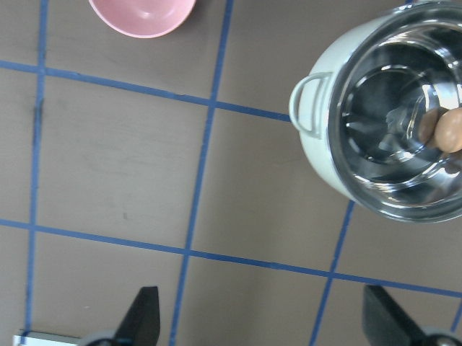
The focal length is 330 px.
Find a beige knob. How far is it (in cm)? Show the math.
Position in the image: (448, 130)
Opposite edges: (448, 111), (448, 152)
Size in pixels = 152 − 111 = 41 px
Actual size ≈ 5.1 cm
Distance = focal length × actual size / size in pixels = 330 × 5.1 / 41 = 41.0 cm
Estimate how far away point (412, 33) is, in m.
0.370
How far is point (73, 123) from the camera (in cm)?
46.9
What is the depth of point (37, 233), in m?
0.505
